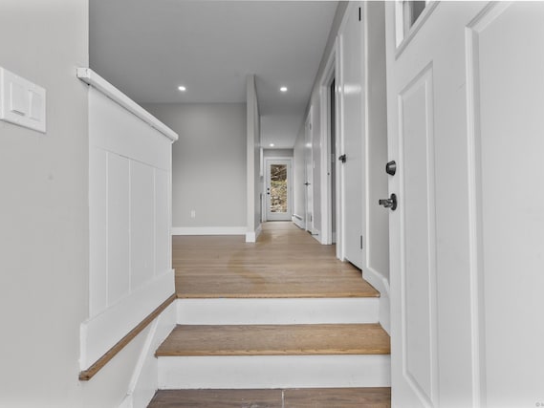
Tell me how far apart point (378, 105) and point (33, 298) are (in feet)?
5.43

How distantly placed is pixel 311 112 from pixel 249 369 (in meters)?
4.25

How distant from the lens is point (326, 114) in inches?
145

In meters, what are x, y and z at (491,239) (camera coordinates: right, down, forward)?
(0.45, 0.07, 0.60)

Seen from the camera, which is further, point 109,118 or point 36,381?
point 109,118

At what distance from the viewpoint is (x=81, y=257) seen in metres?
0.83

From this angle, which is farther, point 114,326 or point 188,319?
point 188,319

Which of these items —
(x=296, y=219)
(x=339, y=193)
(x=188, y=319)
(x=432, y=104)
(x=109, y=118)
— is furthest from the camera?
(x=296, y=219)

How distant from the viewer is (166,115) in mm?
5266

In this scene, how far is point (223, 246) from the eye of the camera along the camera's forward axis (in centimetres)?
361

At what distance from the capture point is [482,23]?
24.0 inches

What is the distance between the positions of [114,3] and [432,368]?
348cm

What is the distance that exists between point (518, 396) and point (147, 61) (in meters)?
4.38

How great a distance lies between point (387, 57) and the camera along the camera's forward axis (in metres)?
1.13

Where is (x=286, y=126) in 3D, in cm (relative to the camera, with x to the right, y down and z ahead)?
(36, -188, 718)

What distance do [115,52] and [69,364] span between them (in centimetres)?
377

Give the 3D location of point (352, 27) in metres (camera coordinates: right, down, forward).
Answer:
(0.60, -1.31, 2.17)

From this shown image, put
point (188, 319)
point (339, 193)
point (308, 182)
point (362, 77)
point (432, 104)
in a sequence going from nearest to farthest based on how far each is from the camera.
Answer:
point (432, 104) → point (188, 319) → point (362, 77) → point (339, 193) → point (308, 182)

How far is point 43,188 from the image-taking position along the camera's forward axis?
2.31ft

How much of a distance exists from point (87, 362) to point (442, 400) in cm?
96

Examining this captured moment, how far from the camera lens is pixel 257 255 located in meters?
2.82

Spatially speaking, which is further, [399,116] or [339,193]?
[339,193]

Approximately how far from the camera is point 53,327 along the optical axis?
2.38 ft
